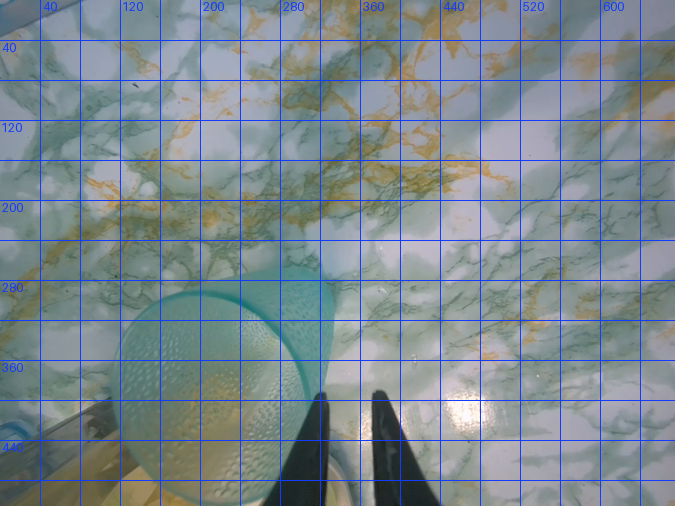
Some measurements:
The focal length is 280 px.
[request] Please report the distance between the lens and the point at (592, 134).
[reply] 17.6 centimeters
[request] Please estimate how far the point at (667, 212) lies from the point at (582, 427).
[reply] 14.8 centimeters
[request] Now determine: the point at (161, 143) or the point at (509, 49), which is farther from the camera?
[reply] the point at (161, 143)
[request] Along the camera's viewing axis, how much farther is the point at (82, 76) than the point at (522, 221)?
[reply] 3.9 centimeters
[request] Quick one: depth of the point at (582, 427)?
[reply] 19.7 centimeters
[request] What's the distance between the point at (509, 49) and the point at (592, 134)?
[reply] 7.5 centimeters
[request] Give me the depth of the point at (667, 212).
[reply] 17.4 centimeters
